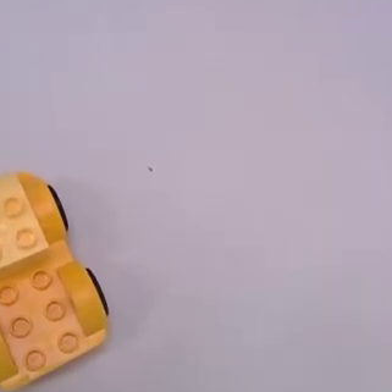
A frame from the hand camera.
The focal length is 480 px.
Q: How far are the table at pixel x=279, y=170 and the point at x=279, y=219 from each other? Roughly is fine.
A: They're about 3 cm apart.
Q: Compared to the point at x=87, y=179, how much farther from the lens is the point at x=193, y=54? Roughly is fine.
A: Roughly 5 cm farther from the camera.
Q: What's the camera depth reading for the point at x=375, y=240? Roughly is fine.
A: It's roughly 31 cm from the lens.
Q: What distance separates the table at pixel x=279, y=170 from the camera? Roughly is fine.
A: I'd say 31 cm.
Q: closer to camera: the point at x=163, y=46 or the point at x=166, y=213?
A: The point at x=166, y=213 is closest.
Q: How far are the point at x=375, y=240 and the point at x=87, y=179 from each other? Roughly is fine.
A: About 19 cm.
Q: What's the depth to the point at x=137, y=35? Roughly is fine.
A: 32 cm.
